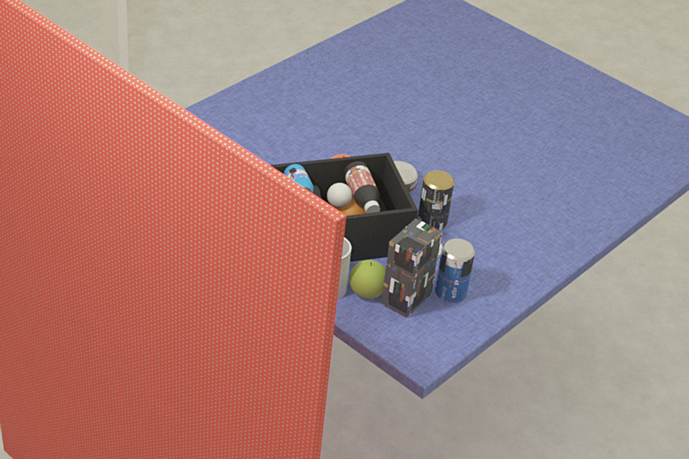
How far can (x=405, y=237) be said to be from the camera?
2464 mm

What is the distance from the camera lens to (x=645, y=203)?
2.887 meters

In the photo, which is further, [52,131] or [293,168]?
[293,168]

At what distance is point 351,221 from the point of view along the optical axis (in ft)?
8.453

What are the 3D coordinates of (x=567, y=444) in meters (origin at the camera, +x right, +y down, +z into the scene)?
(0.586, 0.565, 3.347)

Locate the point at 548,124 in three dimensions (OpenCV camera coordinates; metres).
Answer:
(0.497, -0.256, 3.096)

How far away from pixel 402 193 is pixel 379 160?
118mm

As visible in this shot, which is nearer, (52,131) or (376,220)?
(52,131)

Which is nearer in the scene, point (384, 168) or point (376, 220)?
point (376, 220)

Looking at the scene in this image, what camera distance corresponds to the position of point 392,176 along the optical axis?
8.918ft

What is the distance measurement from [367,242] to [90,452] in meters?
0.782

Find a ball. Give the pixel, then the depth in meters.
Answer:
(339,195), 2.637 meters

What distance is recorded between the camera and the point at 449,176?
270.1 centimetres

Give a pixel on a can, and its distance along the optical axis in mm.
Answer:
(454, 270), 2518 mm

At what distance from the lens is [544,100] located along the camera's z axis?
3.177 metres

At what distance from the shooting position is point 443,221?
8.969 ft

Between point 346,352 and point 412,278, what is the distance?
1.109 m

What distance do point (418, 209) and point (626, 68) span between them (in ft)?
7.595

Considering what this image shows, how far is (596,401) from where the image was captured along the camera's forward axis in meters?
3.475
